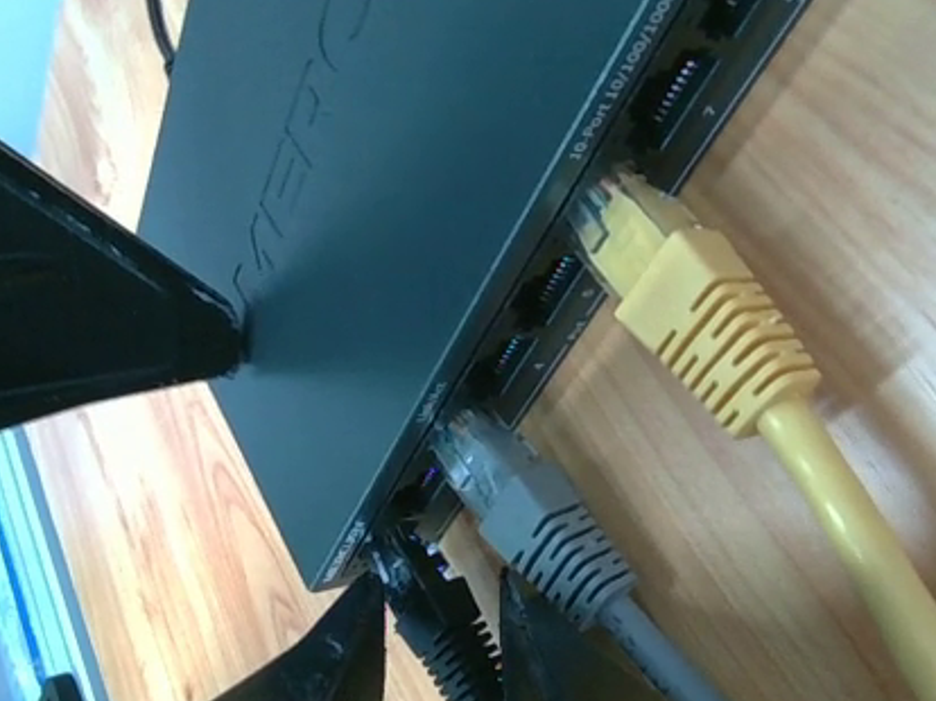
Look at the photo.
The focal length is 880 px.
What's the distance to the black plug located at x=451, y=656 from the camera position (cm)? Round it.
14 cm

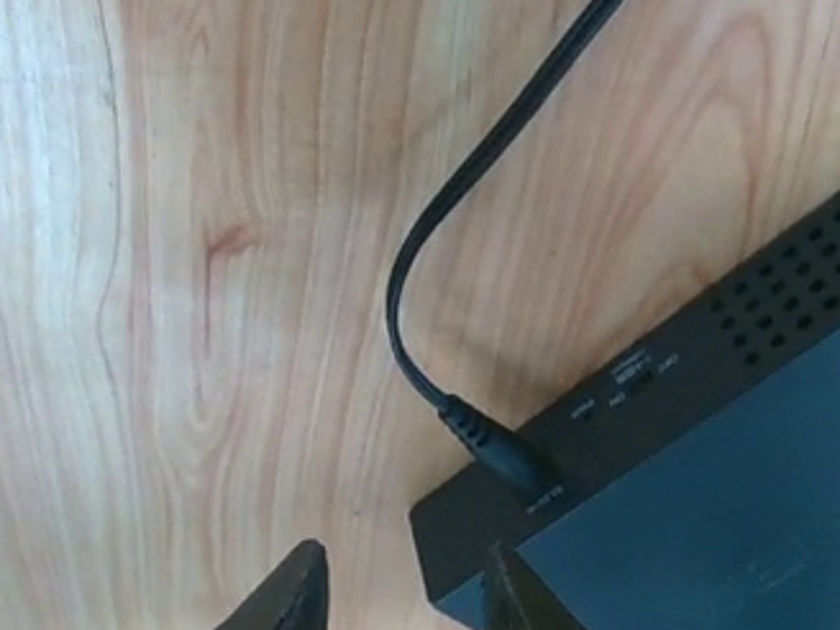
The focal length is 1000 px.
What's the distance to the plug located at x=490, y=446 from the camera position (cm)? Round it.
17 cm

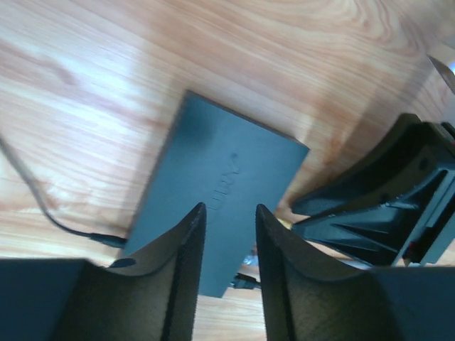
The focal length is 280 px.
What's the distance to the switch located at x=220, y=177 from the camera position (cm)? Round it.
20 cm

